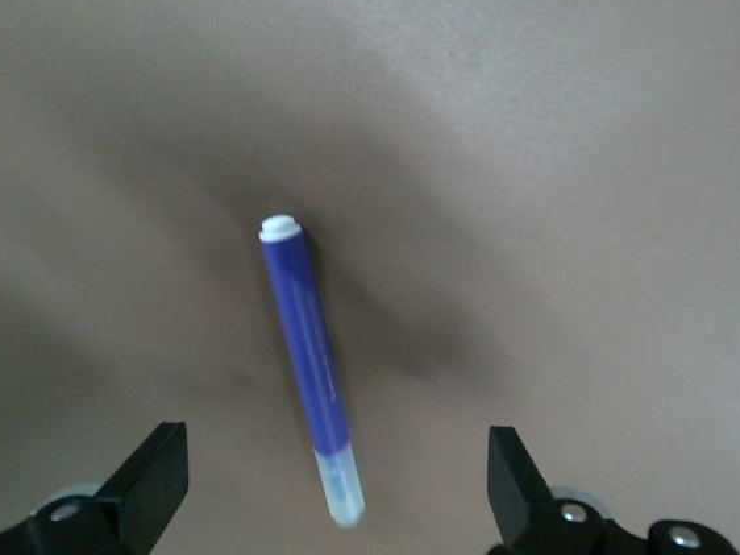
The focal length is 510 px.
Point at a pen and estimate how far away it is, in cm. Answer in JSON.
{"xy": [308, 359], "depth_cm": 19.7}
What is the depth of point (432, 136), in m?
0.18
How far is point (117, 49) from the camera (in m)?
0.17
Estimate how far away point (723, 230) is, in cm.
18.5
